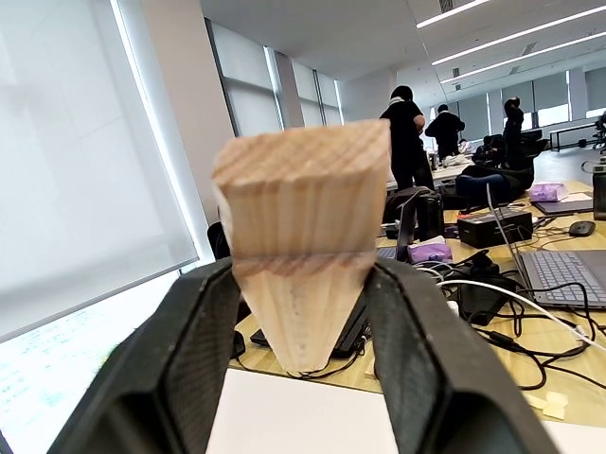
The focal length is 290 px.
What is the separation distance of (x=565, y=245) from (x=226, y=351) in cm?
115.5

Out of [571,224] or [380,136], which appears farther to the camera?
[571,224]

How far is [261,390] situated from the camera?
0.543 meters

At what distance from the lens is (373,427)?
1.359 feet

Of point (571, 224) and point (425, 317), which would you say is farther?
point (571, 224)

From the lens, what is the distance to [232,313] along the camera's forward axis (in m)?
0.092

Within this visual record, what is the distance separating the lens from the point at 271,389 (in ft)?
1.773

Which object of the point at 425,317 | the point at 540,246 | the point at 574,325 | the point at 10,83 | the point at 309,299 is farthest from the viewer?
the point at 10,83

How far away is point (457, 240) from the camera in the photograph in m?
1.153

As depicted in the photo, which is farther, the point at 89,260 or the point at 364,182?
the point at 89,260

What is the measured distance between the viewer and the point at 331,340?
111 millimetres

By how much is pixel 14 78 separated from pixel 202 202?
93.5 centimetres

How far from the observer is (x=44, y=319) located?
48.54 inches

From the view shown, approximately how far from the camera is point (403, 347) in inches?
2.59

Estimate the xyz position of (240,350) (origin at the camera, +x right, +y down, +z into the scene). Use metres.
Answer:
(-0.145, 0.252, 0.681)

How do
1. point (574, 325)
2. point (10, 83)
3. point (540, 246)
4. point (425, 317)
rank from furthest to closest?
1. point (10, 83)
2. point (540, 246)
3. point (574, 325)
4. point (425, 317)

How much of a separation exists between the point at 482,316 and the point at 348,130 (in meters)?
0.661

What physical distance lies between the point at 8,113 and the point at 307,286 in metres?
1.744

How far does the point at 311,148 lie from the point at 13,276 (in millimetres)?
1602

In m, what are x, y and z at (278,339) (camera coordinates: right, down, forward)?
(-0.009, 0.036, 0.110)

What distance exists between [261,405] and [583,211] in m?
1.418

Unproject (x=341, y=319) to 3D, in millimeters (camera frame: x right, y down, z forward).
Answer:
(14, 27, 102)

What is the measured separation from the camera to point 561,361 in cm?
46.2
